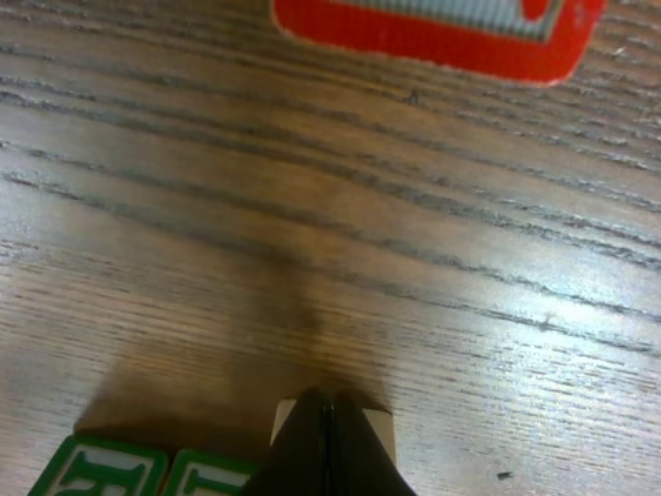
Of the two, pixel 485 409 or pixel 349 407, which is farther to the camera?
pixel 485 409

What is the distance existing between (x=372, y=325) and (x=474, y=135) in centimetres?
4.6

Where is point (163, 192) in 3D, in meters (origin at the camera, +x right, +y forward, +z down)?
(-0.033, 0.087, -0.011)

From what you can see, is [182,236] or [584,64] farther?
[182,236]

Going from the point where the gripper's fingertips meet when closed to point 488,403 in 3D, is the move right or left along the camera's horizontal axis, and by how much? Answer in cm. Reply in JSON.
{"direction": "right", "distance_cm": 4.0}

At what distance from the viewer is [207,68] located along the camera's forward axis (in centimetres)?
7.5

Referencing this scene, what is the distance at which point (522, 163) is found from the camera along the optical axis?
8.0cm

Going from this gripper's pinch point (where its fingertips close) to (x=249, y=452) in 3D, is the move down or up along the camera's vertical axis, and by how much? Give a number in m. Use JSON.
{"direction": "down", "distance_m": 0.023}

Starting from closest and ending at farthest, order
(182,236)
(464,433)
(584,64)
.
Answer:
1. (584,64)
2. (182,236)
3. (464,433)

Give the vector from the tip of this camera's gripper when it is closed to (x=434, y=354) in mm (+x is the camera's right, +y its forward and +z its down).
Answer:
(25, 8, -10)

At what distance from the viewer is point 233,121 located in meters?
0.079

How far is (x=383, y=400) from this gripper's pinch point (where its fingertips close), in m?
0.023

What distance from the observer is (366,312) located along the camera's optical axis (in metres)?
0.098

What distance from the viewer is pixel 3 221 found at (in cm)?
9.3

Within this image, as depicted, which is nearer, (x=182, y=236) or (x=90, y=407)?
(x=182, y=236)

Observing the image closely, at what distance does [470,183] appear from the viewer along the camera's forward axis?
82mm

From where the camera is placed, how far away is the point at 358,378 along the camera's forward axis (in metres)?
0.109

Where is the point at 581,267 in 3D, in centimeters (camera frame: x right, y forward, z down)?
(5.0, 8.9, 0.4)

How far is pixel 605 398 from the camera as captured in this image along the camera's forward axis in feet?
0.351

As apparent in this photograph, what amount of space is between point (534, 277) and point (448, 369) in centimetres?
3.0

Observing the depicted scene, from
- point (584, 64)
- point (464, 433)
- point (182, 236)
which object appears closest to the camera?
point (584, 64)

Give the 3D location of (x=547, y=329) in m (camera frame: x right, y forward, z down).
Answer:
(0.047, 0.098, 0.018)

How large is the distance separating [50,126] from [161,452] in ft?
0.306

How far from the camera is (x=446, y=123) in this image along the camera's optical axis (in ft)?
0.252

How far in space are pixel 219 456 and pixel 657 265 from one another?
11.8 cm

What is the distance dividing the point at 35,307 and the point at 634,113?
0.129 meters

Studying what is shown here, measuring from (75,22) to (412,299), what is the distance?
3.16 inches
